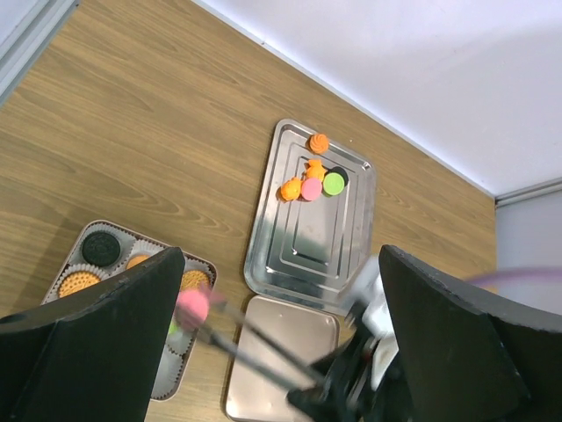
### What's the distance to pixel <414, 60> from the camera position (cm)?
68.9 cm.

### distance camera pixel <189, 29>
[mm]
639 mm.

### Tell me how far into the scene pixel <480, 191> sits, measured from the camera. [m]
0.987 m.

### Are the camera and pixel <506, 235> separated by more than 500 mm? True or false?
True.

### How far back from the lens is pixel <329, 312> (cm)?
62.3 cm.

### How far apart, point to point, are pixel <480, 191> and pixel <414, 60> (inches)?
19.4 in.

